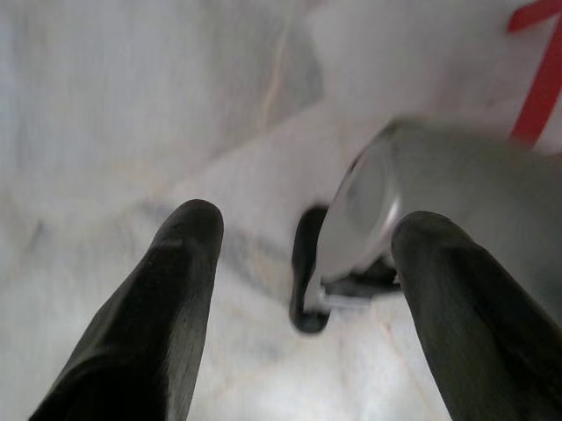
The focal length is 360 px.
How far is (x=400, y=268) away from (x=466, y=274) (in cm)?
3.2

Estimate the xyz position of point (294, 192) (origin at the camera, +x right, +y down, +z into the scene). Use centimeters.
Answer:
(2.0, -2.8, 57.6)

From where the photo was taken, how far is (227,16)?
55.4 cm

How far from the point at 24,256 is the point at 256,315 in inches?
15.06

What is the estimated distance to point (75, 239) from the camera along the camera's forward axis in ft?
1.863

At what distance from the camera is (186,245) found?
0.250 feet

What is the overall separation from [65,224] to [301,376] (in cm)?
45.6

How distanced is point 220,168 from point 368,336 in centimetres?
36.7

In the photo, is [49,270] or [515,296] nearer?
[515,296]

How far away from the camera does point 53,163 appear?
22.05 inches

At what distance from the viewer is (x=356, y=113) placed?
569 millimetres

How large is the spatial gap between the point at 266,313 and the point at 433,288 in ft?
1.751

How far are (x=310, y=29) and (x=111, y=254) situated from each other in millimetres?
478

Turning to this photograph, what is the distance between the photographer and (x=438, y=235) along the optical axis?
8.4 cm

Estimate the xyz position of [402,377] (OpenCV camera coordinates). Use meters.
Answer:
(0.203, 0.284, 0.599)

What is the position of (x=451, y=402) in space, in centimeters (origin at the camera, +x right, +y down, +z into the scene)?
(3.5, 4.0, 7.4)

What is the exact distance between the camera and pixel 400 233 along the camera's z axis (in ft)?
0.320

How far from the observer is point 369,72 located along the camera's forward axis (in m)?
0.566

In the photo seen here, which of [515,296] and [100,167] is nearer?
[515,296]

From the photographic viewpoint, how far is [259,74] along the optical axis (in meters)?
0.561

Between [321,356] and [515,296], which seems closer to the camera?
[515,296]
